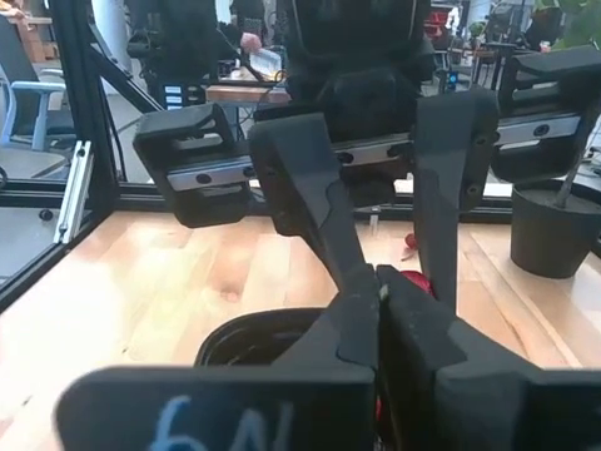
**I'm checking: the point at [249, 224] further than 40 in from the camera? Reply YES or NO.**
NO

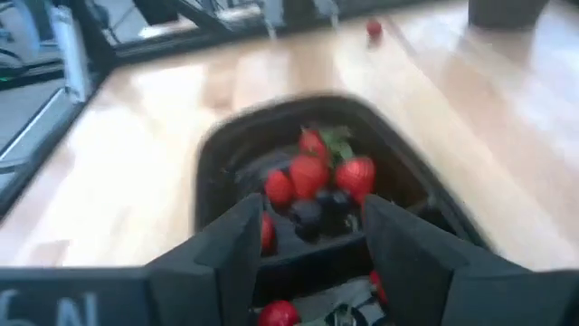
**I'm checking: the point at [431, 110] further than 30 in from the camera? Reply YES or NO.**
NO

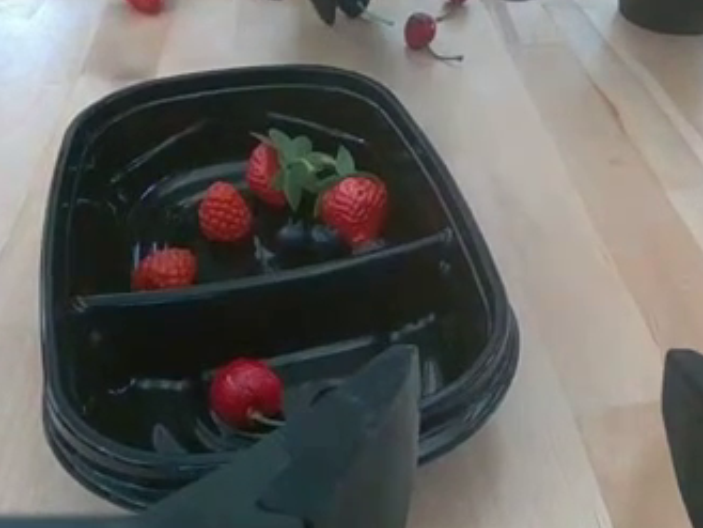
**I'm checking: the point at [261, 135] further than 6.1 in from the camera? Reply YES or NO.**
YES

